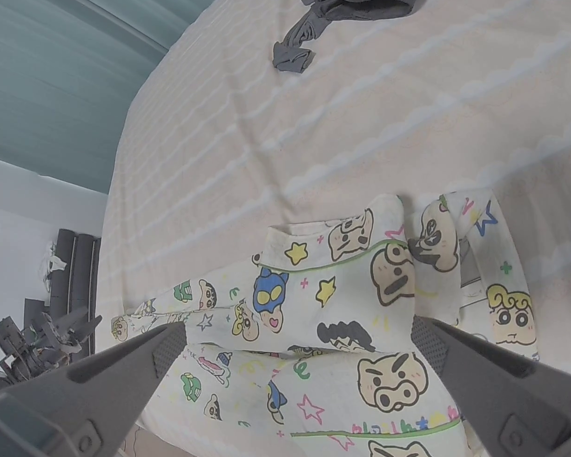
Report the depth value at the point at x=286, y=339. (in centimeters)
approximately 20.0 centimeters
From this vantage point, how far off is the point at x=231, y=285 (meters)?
approximately 0.287 meters
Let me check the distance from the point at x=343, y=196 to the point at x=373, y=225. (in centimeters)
approximately 7.3 centimeters
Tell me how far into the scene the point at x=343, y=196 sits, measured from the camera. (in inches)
approximately 8.9 inches
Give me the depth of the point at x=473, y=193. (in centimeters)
approximately 14.2 centimeters
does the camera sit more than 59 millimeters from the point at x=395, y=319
yes
